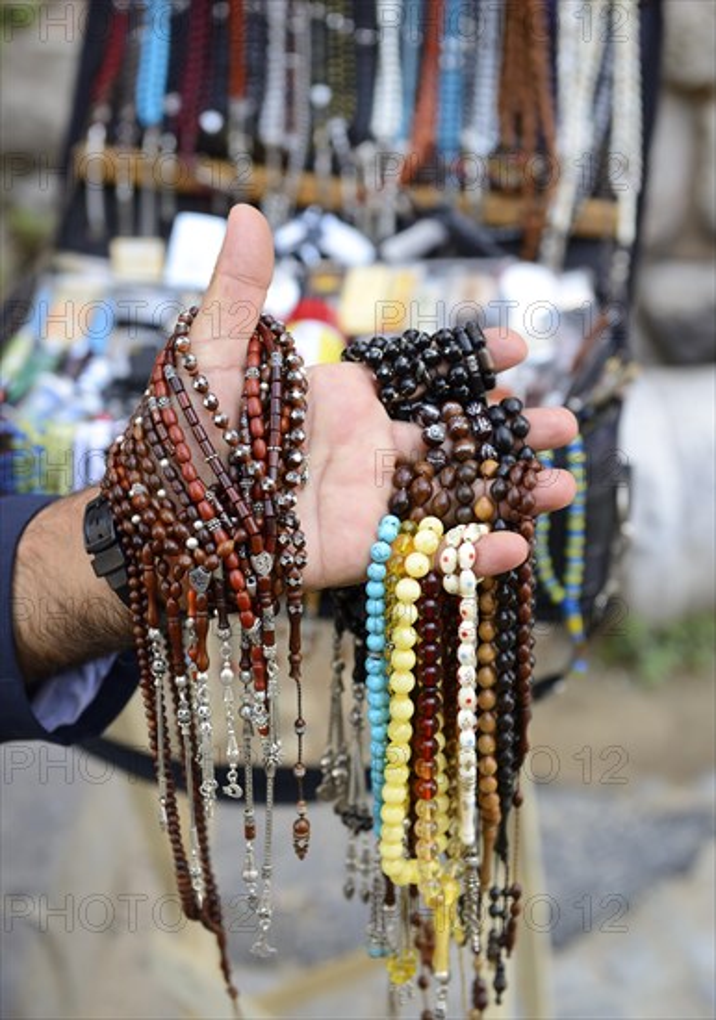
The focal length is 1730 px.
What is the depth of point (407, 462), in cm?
81.3
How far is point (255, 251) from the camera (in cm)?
78.5
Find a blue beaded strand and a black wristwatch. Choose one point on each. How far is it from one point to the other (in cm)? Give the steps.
Blue beaded strand: at (377, 659), depth: about 80.1 cm
Black wristwatch: at (106, 546), depth: about 81.0 cm
Offset across the image: about 13.7 cm
Depth offset = 81.0 - 80.1 = 0.9 cm
Distance = sqrt(offset across the image^2 + depth offset^2) = sqrt(13.7^2 + 0.9^2) = 13.7 cm
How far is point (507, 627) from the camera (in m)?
0.80
